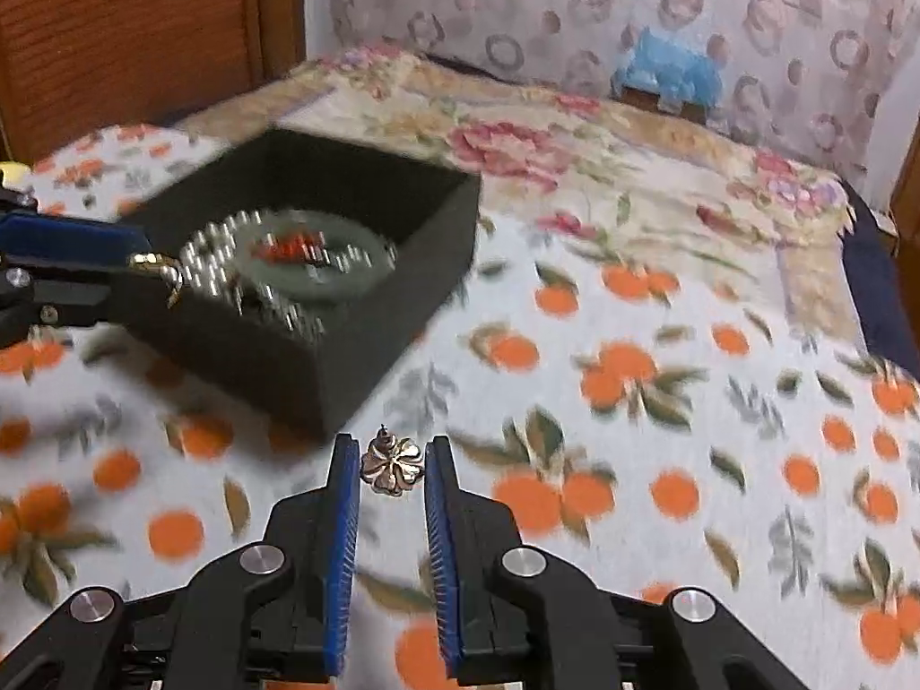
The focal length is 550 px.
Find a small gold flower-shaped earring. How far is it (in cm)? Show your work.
Position in the image: (389, 464)
Edges: (380, 493), (404, 437)
Size in pixels = √((404 − 380)² + (493 − 437)²) = 61 px
Real size ≈ 1.4 cm
Distance = focal length × real size ÷ size in pixels = 550 × 1.4 ÷ 61 = 12.6 cm
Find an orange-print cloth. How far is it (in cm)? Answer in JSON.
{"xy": [709, 431], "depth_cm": 20.1}
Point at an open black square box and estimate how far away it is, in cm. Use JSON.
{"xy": [360, 332], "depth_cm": 18.8}
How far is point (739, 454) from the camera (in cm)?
19.1
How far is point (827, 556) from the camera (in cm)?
15.1
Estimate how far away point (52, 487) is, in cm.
18.4
